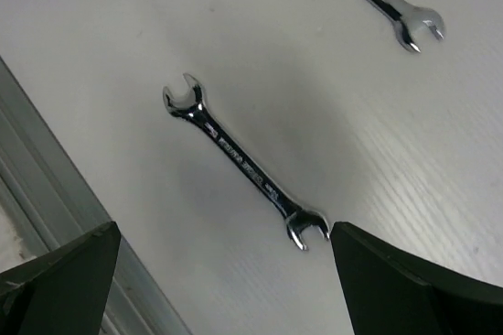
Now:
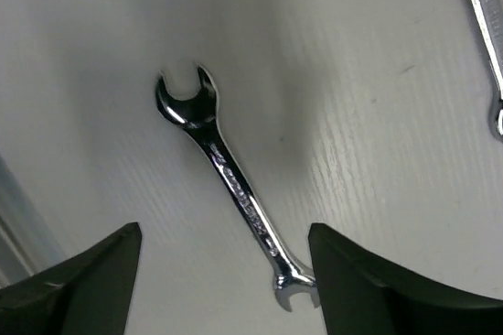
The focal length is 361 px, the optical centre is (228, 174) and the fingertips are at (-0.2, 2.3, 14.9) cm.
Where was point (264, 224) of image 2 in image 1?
[261, 174]
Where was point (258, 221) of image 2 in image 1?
[256, 173]
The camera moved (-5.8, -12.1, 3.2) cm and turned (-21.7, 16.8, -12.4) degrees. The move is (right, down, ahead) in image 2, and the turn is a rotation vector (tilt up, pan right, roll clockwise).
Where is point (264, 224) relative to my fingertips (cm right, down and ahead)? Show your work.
Match in image 1: (261, 174)
Lens distortion: small
Without the rotation = (261, 174) rotated by (21.7, -16.8, 12.4) degrees = (167, 25)
Shift in y = 25 - 224 = -199 px
Pixels from centre = 25 - 174 = -149 px
Depth = (focal length · move down - pixels from centre · move ahead) / shift = (361 · (-12.1) - (-149) · 3.2) / (-199) = (-4368.1 - (-476.8)) / (-199) = -3891.3 / (-199) = 19.6 cm
Right of the camera = (x - centre x) · depth / focal length = (264 - 228) · 19.6 / 361 = 2.0 cm
Down from the camera = (y - centre y) · depth / focal length = (224 - 174) · 19.6 / 361 = 2.7 cm
From the fingertips = (right, down, depth) - fingertips = (2.0, 2.7, 19.6) - (-0.2, 2.3, 14.9) = (2.2, 0.4, 4.7) cm
If I closed now, would that point be between the fingertips? no
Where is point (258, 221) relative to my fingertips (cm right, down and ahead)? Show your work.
Match in image 1: (256, 173)
Lens distortion: small
Without the rotation = (256, 173) rotated by (21.7, -16.8, 12.4) degrees = (162, 22)
Shift in y = 22 - 221 = -199 px
Pixels from centre = 22 - 174 = -152 px
Depth = (focal length · move down - pixels from centre · move ahead) / shift = (361 · (-12.1) - (-152) · 3.2) / (-199) = (-4368.1 - (-486.4)) / (-199) = -3881.7 / (-199) = 19.5 cm
Right of the camera = (x - centre x) · depth / focal length = (258 - 228) · 19.5 / 361 = 1.6 cm
Down from the camera = (y - centre y) · depth / focal length = (221 - 174) · 19.5 / 361 = 2.5 cm
From the fingertips = (right, down, depth) - fingertips = (1.6, 2.5, 19.5) - (-0.2, 2.3, 14.9) = (1.8, 0.2, 4.6) cm
If I closed now, would that point be between the fingertips? no
